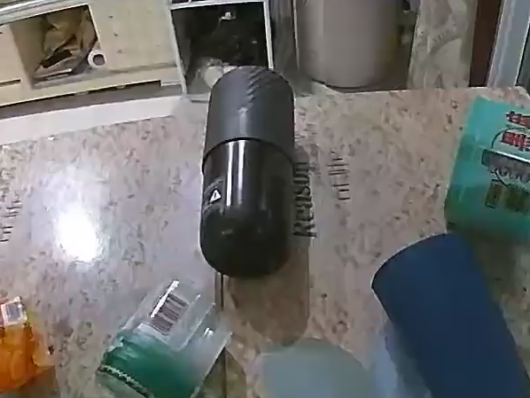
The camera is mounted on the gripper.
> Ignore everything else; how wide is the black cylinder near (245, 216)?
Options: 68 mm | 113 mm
68 mm
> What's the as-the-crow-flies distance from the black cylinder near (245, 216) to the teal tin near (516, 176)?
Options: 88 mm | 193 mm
193 mm
